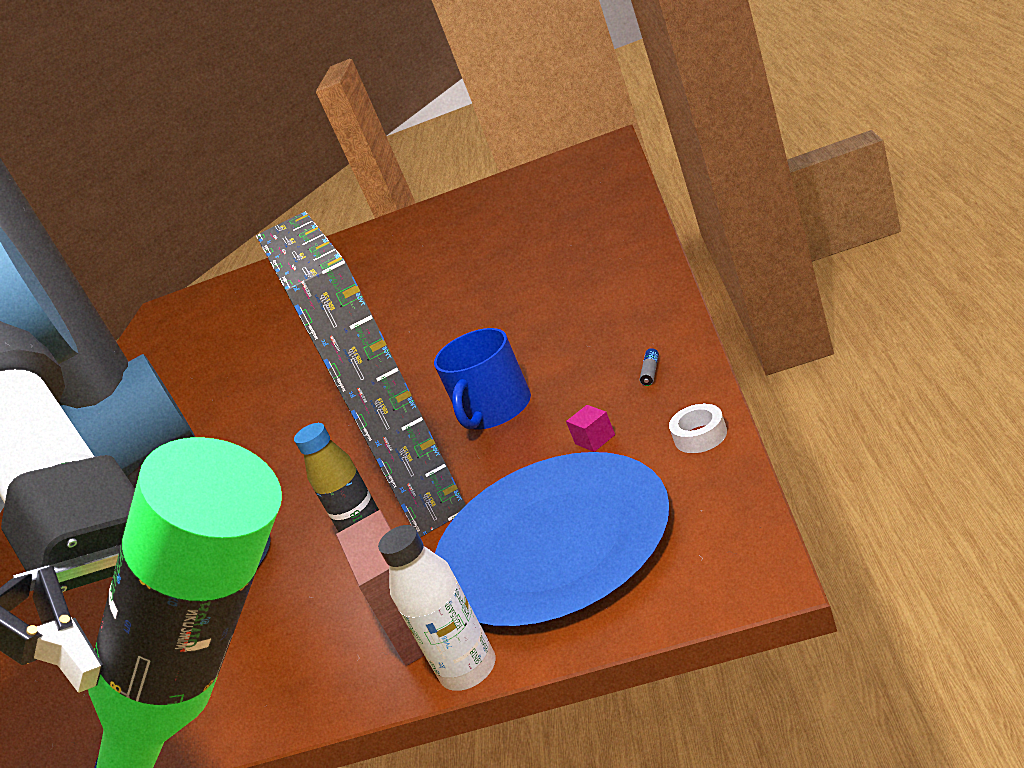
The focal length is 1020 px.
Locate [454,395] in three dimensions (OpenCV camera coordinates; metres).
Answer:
(-0.059, 0.012, 1.042)

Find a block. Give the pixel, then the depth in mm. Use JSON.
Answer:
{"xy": [590, 428], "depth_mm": 972}

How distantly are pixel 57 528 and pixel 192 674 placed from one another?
105 millimetres

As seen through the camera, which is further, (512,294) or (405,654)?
(512,294)

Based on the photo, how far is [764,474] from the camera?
0.865 metres

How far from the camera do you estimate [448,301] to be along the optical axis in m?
1.409

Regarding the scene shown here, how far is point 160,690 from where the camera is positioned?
470mm

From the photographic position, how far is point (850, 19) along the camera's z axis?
13.652 ft

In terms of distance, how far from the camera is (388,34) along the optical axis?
5339 millimetres

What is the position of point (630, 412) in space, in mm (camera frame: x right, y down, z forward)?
(118, 28, 1017)

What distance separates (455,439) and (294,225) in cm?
28.3

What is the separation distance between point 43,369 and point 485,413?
1.790 feet

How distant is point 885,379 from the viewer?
6.915 ft

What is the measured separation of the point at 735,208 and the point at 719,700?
984mm

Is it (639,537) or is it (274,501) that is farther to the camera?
(639,537)

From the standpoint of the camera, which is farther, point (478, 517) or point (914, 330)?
point (914, 330)

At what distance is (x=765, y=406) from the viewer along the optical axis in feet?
7.150

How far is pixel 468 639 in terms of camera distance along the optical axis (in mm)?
766
